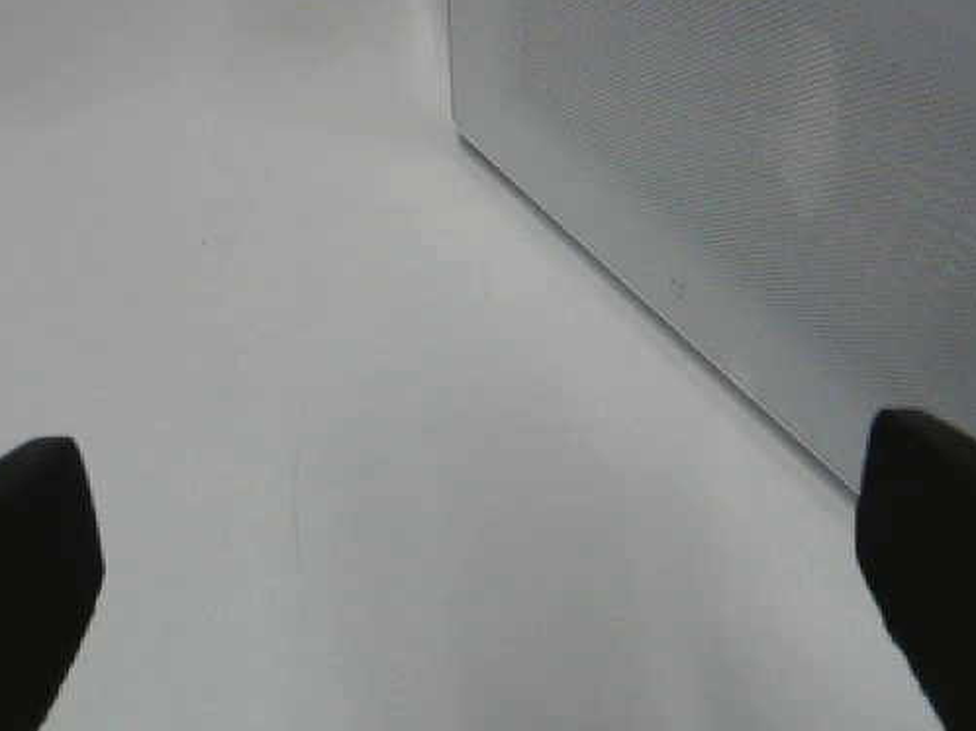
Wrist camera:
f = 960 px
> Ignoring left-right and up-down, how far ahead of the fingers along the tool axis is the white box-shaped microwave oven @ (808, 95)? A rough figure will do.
22 cm
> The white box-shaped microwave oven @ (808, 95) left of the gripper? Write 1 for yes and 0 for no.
0
